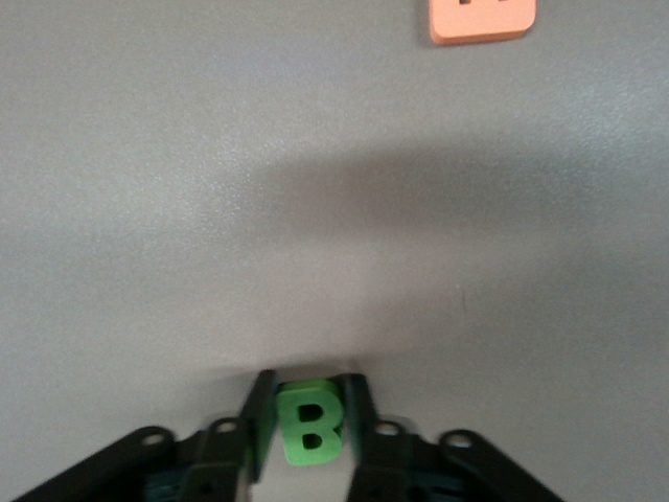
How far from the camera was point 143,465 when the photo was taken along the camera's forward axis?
0.10m

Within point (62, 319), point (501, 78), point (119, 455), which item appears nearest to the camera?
point (119, 455)

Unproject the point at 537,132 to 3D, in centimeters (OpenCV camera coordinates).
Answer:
(6.8, -4.2, 13.8)

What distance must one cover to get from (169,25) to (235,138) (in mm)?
43

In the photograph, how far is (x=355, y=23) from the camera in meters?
0.13

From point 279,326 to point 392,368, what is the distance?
4.6 cm

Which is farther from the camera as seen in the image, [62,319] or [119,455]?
[62,319]

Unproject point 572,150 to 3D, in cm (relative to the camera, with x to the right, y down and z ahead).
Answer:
(8.1, -3.6, 13.8)

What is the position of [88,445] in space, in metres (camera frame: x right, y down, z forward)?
(-0.102, 0.078, 0.164)

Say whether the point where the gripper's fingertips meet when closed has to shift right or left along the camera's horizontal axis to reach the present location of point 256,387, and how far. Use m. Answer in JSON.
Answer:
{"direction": "left", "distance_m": 0.019}

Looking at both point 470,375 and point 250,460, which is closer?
point 250,460

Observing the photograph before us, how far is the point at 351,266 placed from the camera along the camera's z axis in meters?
0.15

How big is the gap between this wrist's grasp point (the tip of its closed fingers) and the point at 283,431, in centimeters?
1.7

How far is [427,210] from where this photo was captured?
0.14 meters

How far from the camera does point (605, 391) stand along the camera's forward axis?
15.2 cm

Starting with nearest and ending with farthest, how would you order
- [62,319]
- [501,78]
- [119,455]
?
[119,455], [501,78], [62,319]

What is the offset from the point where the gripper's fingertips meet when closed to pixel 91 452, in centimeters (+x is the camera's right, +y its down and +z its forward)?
(-9.1, 1.9, 0.1)

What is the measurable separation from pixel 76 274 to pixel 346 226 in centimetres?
10.4

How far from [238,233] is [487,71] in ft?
0.34

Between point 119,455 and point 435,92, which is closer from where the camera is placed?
point 119,455

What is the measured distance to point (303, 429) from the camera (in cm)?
15.0

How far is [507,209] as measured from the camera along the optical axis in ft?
0.47

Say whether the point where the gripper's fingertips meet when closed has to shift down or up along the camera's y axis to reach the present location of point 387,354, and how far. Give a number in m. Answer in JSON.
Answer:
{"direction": "up", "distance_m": 0.025}

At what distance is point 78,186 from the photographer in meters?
0.15

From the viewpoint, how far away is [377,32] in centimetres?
13.4

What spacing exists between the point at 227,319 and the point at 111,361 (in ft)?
0.17

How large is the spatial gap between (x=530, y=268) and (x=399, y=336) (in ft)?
0.17
